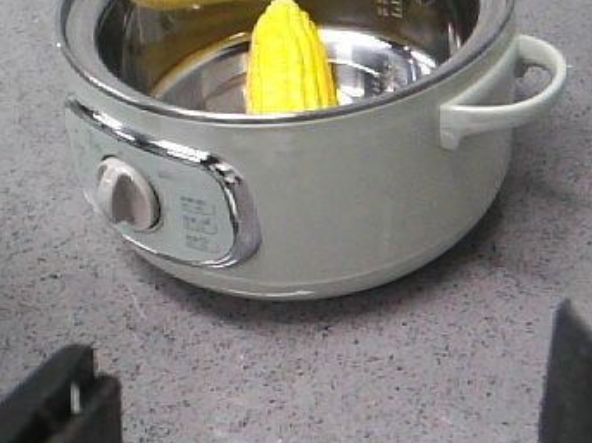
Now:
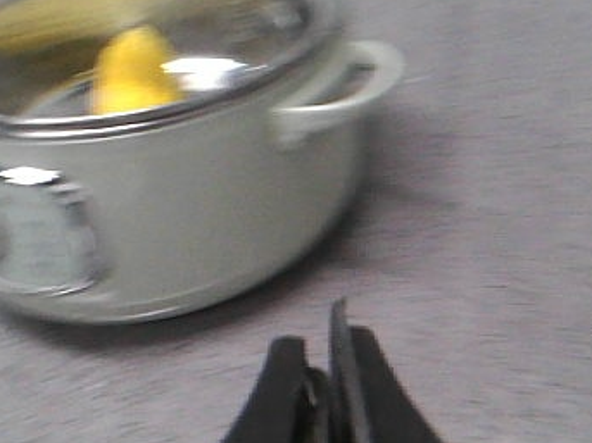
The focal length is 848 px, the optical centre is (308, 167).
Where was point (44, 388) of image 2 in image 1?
[189, 354]
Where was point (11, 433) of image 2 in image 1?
[158, 395]
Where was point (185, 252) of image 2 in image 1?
[340, 239]
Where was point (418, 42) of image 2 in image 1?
[571, 25]
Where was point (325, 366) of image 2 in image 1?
on the gripper
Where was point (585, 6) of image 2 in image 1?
out of view
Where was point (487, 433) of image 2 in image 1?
out of view
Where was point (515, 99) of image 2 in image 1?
out of view
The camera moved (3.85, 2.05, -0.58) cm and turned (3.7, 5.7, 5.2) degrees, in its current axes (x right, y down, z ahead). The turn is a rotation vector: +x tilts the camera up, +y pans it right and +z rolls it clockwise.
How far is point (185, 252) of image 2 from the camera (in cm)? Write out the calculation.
In image 1: (340, 239)
Lens distortion: small
Without the rotation = (340, 239) rotated by (-3.7, -5.7, -5.2) degrees = (265, 295)
Shift in x = 265 - 185 = 80 px
Pixels from centre = 265 - 308 = -43 px
Depth = (focal length · move right - pixels from centre · move ahead) / shift = (848 · 3.85 - (-43) · (-0.58)) / 80 = (3264.8 - 24.94) / 80 = 3239.86 / 80 = 40.5 cm
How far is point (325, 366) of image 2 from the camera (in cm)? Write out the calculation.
In image 1: it moves with the camera, so can't triangulate
Depth ≈ 10.2 cm
